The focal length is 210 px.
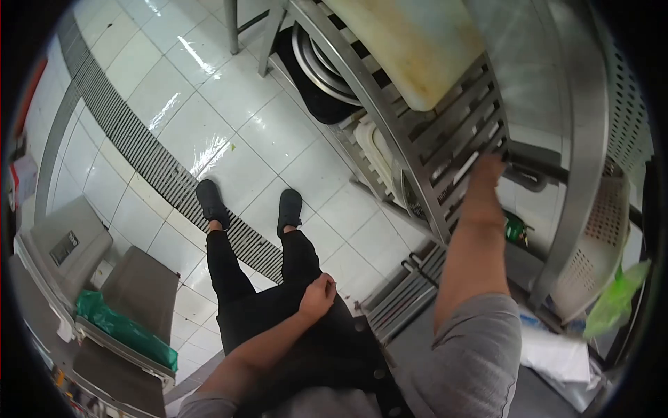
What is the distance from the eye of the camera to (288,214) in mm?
1124

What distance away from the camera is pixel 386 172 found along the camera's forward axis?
0.660m

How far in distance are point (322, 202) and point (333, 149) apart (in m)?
0.297

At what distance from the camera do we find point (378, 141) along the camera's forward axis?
59.2 centimetres

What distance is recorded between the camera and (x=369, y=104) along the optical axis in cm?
36.1

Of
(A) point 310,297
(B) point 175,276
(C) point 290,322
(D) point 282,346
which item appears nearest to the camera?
(D) point 282,346

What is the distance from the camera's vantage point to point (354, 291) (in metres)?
1.626

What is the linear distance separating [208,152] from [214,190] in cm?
19.4

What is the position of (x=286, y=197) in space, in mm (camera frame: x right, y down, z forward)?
(-250, -64, 1094)

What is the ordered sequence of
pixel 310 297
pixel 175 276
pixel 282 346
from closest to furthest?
pixel 282 346 → pixel 310 297 → pixel 175 276

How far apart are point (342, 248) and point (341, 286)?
365mm

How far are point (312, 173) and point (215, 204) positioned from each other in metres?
0.530

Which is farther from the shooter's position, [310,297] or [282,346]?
[310,297]

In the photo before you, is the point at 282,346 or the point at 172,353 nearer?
the point at 282,346

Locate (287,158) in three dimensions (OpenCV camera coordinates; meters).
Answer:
(-0.234, -0.258, 1.037)

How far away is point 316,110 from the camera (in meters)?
0.625

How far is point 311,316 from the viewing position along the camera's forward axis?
489 mm

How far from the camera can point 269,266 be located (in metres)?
1.244

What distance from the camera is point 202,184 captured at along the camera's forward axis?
904 millimetres

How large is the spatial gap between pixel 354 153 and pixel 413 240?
1.142 m

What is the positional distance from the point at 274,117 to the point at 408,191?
27.93 inches

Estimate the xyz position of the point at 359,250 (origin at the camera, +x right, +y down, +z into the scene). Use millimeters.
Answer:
(168, 281, 1443)
